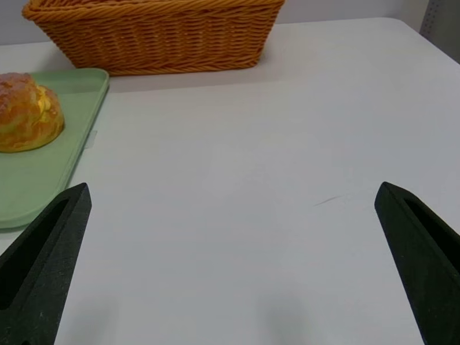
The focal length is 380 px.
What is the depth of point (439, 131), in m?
0.324
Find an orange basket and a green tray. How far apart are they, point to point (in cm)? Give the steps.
Orange basket: pixel (128, 36), depth ≈ 40.9 cm
Green tray: pixel (2, 186), depth ≈ 30.3 cm
Gap across the image ≈ 18.9 cm
Depth gap = 40.9 - 30.3 = 10.6 cm
Total distance = √(gap across the image² + depth gap²) = √(18.9² + 10.6²) = 21.7 cm
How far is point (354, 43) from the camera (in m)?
0.487
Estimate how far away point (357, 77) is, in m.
0.411
